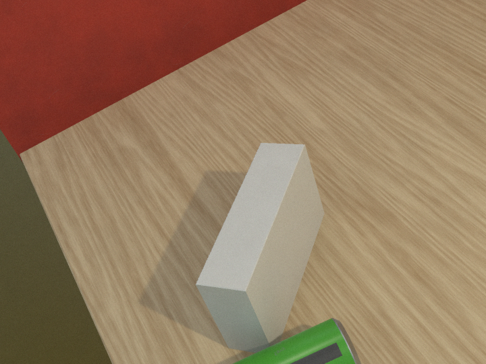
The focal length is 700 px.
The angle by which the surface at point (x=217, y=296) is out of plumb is 0 deg.
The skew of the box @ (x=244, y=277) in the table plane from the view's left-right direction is 70 deg.
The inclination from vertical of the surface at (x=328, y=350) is 64 deg.
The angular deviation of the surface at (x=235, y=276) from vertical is 90 deg.
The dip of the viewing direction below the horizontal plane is 42 deg.
